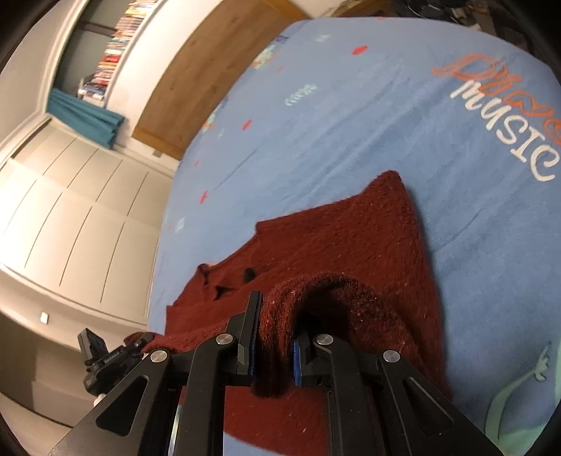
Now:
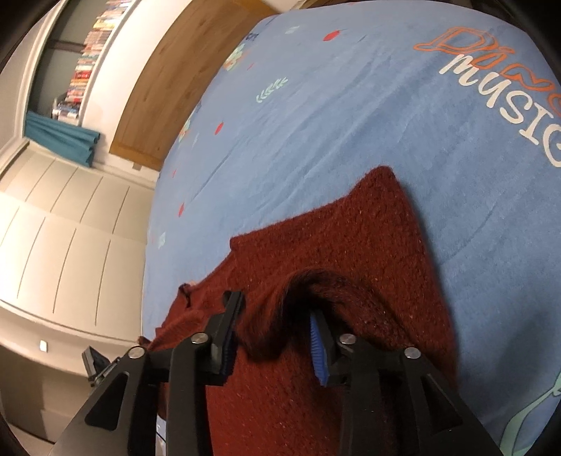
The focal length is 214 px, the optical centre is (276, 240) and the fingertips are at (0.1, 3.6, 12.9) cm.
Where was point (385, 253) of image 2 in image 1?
[388, 235]
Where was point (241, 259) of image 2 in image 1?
[265, 241]
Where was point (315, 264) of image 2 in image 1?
[332, 245]
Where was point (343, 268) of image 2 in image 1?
[355, 249]
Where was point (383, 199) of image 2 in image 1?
[390, 195]
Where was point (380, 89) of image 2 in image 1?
[397, 108]
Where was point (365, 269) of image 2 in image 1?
[372, 249]
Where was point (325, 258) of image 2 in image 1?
[341, 240]
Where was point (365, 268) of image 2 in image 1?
[372, 248]
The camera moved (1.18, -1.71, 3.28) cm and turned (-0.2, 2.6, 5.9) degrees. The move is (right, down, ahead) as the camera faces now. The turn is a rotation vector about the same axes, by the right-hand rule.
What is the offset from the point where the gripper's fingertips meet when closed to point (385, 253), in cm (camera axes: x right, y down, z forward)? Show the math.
In image 1: (388, 235)
Lens distortion: too large to triangulate
Estimated depth: about 11.2 cm
Right of the camera: about 6.3 cm
Down from the camera: about 0.7 cm
Offset = (right, down, depth) - fingertips = (6.3, 0.7, 11.2) - (0.1, 3.6, 12.9) = (6.2, -2.9, -1.7) cm
Is that point where the fingertips would close? no
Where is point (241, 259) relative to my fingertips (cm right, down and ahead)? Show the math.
In image 1: (265, 241)
Lens distortion: small
Without the rotation = (265, 241) rotated by (0.2, -2.6, -5.9) degrees = (255, 242)
Parallax in y = 242 - 259 = -17 px
Pixels from centre = 242 - 240 = 2 px
Depth = (focal length * move down - pixels from centre * move ahead) / parallax = (214 * (-1.71) - 2 * 3.28) / (-17) = (-365.94 - 6.56) / (-17) = -372.5 / (-17) = 21.9 cm
Right of the camera = (x - centre x) * depth / focal length = (241 - 276) * 21.9 / 214 = -3.6 cm
Down from the camera = (y - centre y) * depth / focal length = (259 - 240) * 21.9 / 214 = 1.9 cm
Offset = (right, down, depth) - fingertips = (-3.6, 1.9, 21.9) - (0.1, 3.6, 12.9) = (-3.7, -1.7, 9.0) cm
Is that point where the fingertips would close? no
